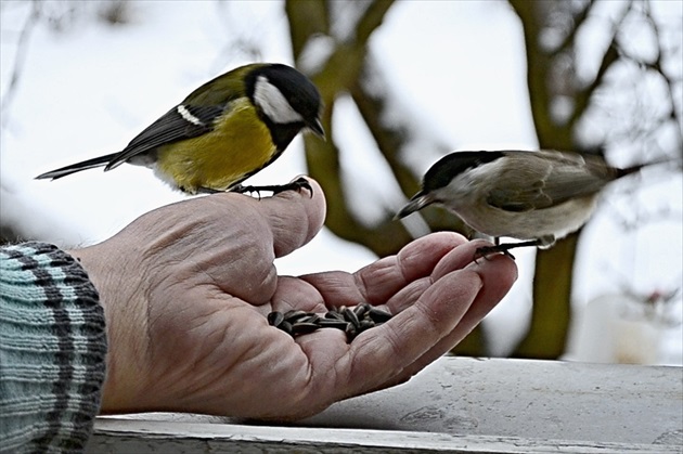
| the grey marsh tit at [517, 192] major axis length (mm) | 106 |
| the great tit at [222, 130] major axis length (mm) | 137 |
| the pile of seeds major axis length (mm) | 47 |
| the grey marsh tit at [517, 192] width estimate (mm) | 40 |
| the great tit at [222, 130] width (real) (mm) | 53 |
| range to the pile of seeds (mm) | 646 |
